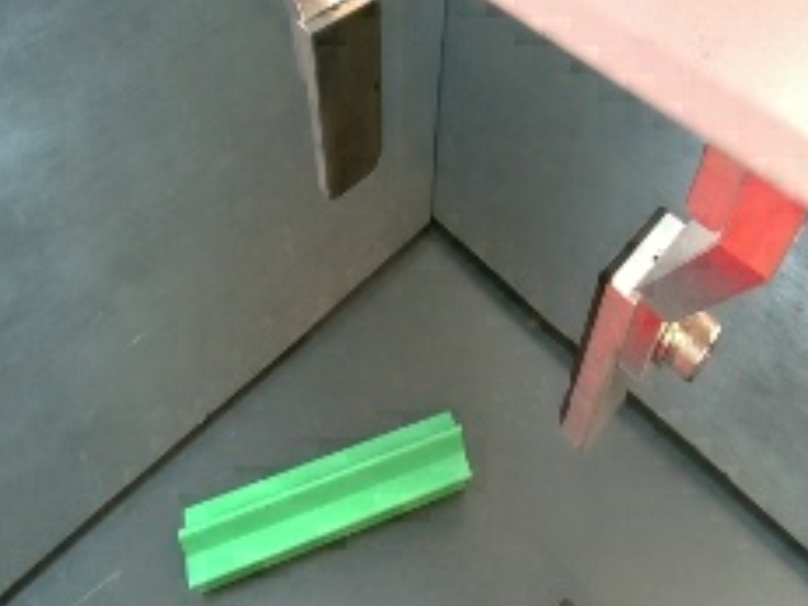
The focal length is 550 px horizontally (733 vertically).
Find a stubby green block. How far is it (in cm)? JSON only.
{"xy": [274, 520], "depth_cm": 28.2}
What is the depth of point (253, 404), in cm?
34.4
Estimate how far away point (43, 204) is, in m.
0.28
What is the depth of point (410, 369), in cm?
35.6
